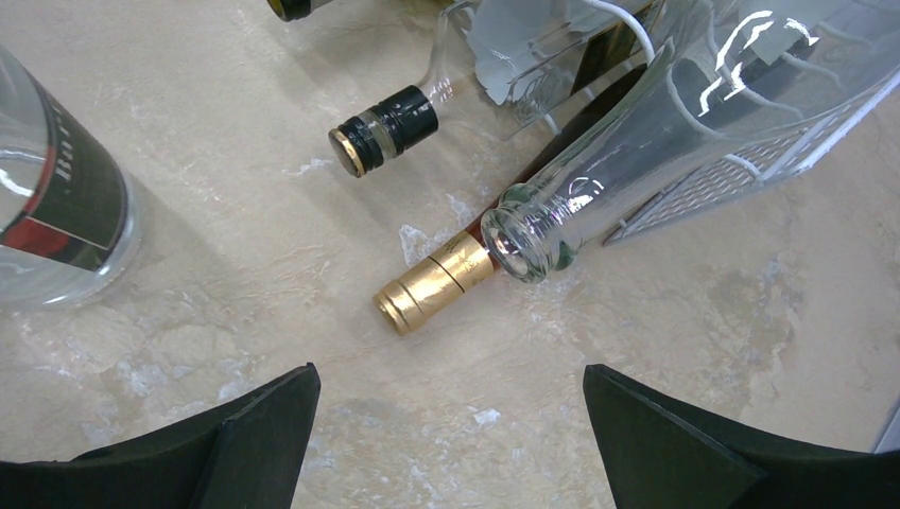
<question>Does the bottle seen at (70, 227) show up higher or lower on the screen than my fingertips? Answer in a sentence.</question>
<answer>The bottle seen at (70, 227) is higher in the shot.</answer>
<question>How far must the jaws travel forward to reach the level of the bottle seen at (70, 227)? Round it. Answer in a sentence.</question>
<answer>For the fingertips to be even with the bottle seen at (70, 227), the arm must advance 6 centimeters.</answer>
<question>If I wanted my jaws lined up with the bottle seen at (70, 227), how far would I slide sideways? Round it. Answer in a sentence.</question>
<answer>In the left-right direction, the bottle seen at (70, 227) is displaced from the claw by 15 centimeters to the left.</answer>
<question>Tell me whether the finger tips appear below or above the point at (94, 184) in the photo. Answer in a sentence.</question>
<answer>In the photo, the finger tips are below the point at (94, 184).</answer>
